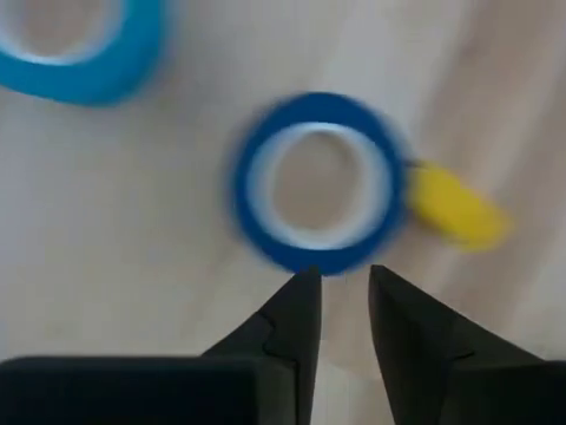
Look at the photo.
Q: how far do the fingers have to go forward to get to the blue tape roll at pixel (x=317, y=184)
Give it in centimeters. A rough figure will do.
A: 5
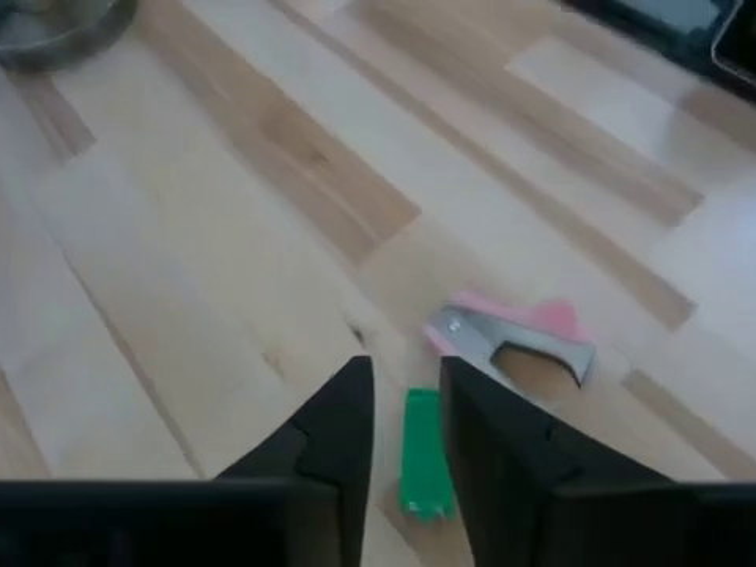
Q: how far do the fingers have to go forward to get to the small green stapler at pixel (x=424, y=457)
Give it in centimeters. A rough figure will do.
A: 3
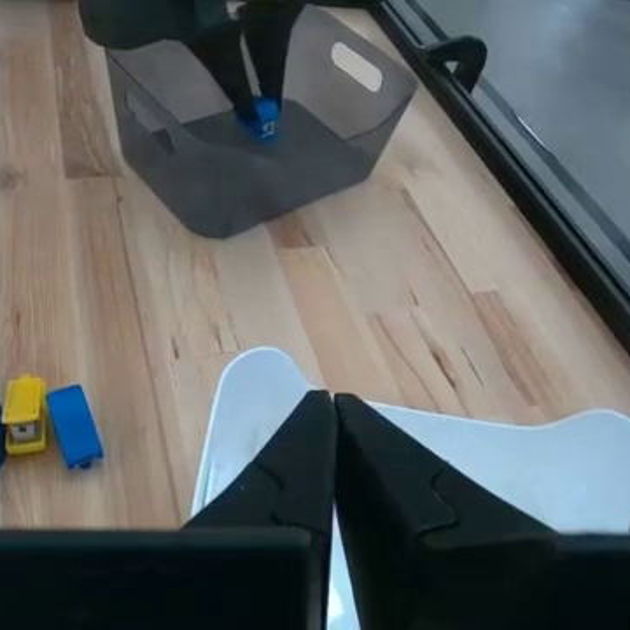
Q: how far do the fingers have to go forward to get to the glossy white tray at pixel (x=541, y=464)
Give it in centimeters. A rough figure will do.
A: 14
